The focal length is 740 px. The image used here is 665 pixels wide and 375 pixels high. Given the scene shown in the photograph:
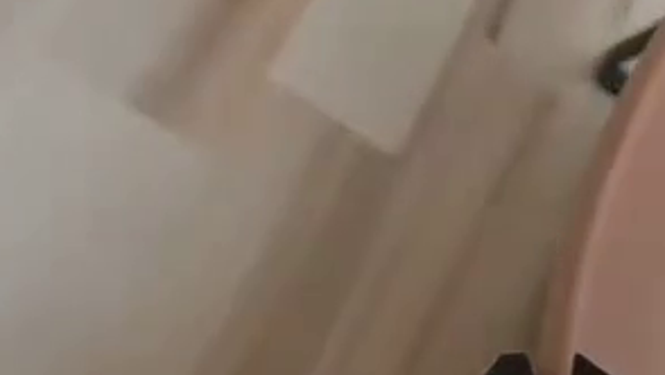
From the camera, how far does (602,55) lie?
0.24 metres

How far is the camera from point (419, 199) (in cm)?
21.1

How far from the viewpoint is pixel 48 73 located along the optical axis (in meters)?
0.19

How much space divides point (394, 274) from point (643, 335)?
0.10 m

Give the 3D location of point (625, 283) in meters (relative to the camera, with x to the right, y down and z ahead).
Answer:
(0.049, 0.016, 0.114)

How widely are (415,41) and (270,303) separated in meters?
0.09

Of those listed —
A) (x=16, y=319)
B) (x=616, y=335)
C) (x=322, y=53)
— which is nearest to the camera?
(x=616, y=335)

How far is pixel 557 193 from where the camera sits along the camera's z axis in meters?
0.23

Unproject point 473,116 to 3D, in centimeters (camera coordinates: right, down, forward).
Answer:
(4.4, -2.2, 22.1)

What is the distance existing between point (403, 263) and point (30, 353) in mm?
93

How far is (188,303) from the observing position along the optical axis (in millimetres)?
187

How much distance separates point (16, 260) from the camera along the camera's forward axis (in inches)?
6.95

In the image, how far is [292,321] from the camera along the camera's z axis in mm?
194

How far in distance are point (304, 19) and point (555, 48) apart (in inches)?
3.33

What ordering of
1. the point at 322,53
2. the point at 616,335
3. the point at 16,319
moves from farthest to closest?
the point at 322,53 → the point at 16,319 → the point at 616,335

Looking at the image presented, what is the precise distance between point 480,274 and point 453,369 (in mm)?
29

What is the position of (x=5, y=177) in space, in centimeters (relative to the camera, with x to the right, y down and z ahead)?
(-7.0, -0.2, 17.9)

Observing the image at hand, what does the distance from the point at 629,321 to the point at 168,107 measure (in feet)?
0.41

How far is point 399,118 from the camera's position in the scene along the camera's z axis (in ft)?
0.70

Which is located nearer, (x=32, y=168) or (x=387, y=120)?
(x=32, y=168)

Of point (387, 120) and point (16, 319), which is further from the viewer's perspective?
point (387, 120)

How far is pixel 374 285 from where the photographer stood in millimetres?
202
